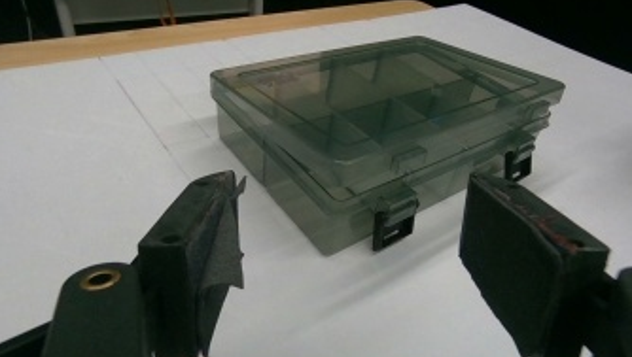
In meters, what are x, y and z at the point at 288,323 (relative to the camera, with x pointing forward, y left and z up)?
(0.182, 0.012, -0.065)

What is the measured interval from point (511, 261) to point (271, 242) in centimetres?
15.1

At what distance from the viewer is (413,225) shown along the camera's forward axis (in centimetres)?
22.5

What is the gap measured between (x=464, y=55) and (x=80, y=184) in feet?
0.928

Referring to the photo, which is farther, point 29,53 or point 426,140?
point 29,53

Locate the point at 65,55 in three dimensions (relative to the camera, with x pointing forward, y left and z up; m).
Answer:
(0.390, 0.241, 0.118)

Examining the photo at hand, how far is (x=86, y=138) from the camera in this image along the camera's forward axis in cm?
26.6

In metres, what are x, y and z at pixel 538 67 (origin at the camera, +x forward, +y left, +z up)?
(0.471, -0.253, 0.127)

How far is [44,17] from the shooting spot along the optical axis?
144.3 cm

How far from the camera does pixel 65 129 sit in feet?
0.890

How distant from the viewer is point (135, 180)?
0.241 meters

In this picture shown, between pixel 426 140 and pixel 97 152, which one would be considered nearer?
pixel 426 140

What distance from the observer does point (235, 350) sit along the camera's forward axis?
6.68 inches

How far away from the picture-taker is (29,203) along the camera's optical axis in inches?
8.53

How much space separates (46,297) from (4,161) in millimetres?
111

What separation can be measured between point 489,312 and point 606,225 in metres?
0.126

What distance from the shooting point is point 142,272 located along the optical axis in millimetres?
70

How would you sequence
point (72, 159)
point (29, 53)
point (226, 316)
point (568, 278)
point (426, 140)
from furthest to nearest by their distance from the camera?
point (29, 53) > point (72, 159) > point (426, 140) > point (226, 316) > point (568, 278)

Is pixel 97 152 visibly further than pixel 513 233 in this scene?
Yes

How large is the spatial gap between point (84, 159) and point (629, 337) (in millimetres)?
270

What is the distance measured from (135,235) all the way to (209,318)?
147mm

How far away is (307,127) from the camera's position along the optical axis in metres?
0.205

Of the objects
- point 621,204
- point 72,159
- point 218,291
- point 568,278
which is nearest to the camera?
point 568,278
